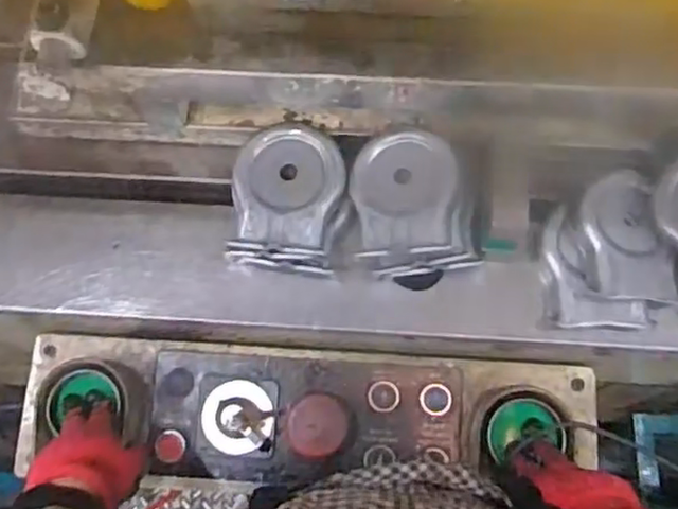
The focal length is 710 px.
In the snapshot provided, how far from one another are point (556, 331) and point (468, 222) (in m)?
0.123

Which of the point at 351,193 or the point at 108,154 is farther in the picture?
the point at 108,154

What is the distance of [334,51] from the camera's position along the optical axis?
577 mm

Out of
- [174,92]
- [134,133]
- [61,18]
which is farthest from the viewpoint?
[134,133]

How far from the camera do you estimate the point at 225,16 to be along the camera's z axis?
1.884ft

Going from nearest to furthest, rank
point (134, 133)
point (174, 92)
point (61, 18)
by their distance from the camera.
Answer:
point (61, 18)
point (174, 92)
point (134, 133)

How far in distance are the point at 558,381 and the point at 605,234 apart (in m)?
0.150

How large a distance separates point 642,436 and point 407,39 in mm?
722

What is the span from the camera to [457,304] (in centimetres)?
65.7

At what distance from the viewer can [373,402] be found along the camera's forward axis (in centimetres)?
67.7

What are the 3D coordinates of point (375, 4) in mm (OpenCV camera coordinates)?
(28, -193, 550)

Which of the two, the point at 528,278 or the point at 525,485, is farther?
the point at 528,278

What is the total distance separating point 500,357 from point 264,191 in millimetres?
270

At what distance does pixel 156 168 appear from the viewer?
733 mm

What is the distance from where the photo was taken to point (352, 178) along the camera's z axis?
0.641 meters

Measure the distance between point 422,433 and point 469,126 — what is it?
289mm

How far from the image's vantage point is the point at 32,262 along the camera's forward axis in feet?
2.199

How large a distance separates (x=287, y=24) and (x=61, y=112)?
259mm

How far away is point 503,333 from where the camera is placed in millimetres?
639

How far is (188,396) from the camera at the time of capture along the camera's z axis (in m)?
0.689

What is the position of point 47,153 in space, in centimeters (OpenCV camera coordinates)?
(-29.2, -10.1, 71.3)

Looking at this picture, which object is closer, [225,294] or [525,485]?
[525,485]

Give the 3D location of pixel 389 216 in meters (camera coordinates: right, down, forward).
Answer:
(0.044, -0.033, 0.619)
